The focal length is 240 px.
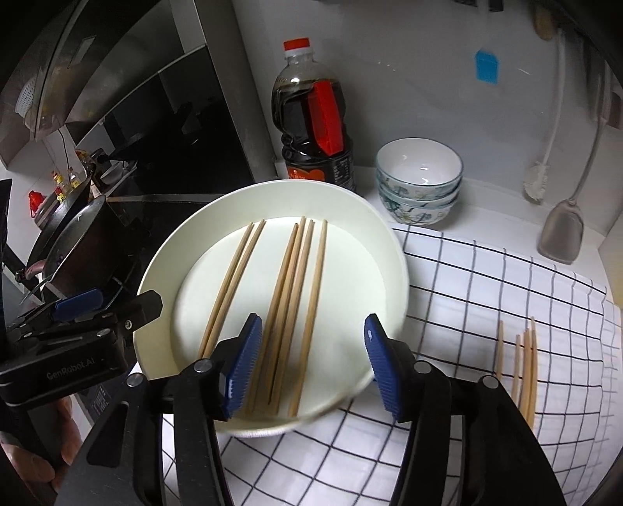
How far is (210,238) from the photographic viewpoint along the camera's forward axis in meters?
0.321

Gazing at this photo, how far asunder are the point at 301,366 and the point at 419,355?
0.392 ft

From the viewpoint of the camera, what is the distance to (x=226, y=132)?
0.318 m

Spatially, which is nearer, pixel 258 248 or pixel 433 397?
pixel 433 397

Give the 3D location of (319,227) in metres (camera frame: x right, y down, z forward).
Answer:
(0.009, -0.050, 0.312)

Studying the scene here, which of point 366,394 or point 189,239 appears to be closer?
point 366,394

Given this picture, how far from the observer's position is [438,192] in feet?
0.786

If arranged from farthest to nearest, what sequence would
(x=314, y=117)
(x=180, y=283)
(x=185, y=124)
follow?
(x=185, y=124), (x=180, y=283), (x=314, y=117)

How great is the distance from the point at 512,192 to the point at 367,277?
30.7 cm

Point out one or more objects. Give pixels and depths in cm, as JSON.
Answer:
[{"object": "loose chopsticks", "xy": [296, 308], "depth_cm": 24.8}, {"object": "plate", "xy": [389, 249], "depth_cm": 21.8}]

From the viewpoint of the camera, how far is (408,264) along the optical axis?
27.6 cm

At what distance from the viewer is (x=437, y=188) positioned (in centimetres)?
23.4

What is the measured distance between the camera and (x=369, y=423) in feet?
0.609

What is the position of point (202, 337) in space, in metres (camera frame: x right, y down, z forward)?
(-0.126, 0.082, 0.243)

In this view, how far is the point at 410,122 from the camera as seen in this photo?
0.938 feet

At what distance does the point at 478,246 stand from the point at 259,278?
28.1 centimetres

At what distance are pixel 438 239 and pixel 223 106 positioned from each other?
35.6 cm

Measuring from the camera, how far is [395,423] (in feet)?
0.594
